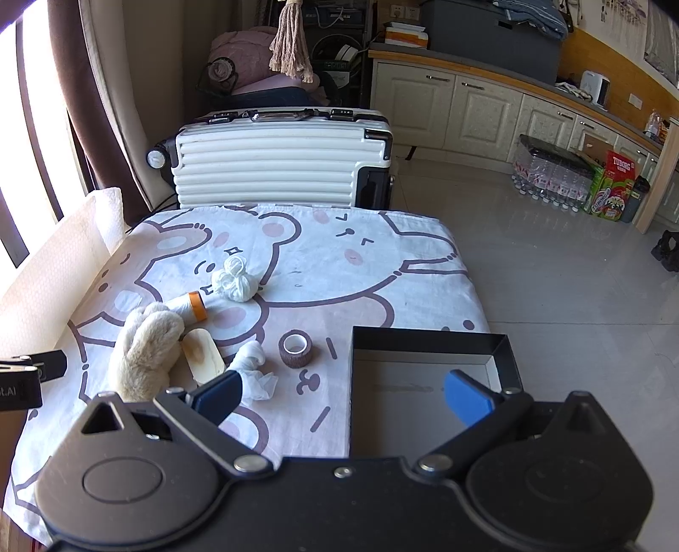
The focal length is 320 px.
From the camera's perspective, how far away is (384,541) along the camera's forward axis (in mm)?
38

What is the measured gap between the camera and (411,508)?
4.4 cm

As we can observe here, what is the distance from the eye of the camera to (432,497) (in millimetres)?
47

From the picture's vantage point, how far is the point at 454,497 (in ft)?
0.151

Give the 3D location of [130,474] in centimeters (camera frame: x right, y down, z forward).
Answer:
(-4.2, 3.5, 4.4)

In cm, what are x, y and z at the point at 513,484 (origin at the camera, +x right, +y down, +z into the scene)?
(3.1, 3.5, 4.5)

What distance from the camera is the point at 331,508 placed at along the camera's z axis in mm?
45

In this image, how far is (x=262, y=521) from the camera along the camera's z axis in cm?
4.1

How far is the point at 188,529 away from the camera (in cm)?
3.5

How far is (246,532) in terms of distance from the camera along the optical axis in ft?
0.124

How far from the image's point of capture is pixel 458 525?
0.129ft
